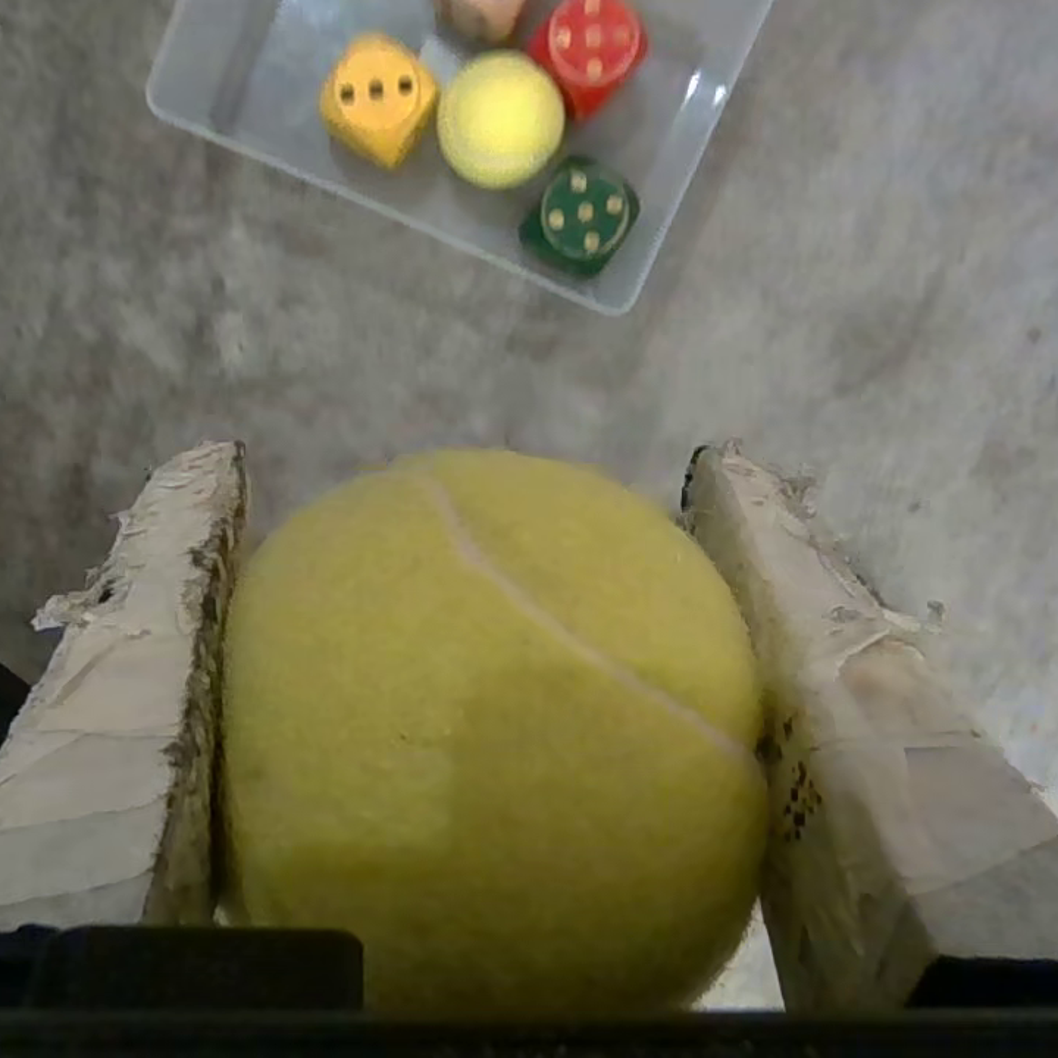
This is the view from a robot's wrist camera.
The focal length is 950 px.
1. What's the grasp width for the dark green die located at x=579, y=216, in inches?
It measures about 1.9 inches.
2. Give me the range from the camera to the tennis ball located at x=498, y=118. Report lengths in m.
Around 0.470 metres.
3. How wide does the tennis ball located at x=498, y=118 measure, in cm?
roughly 6.5 centimetres
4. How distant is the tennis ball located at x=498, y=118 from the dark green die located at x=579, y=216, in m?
Best guess: 0.063 metres.
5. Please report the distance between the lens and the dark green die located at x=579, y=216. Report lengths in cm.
Maybe 48.2 centimetres.
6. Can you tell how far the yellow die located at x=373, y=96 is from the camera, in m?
Looks like 0.476 metres.
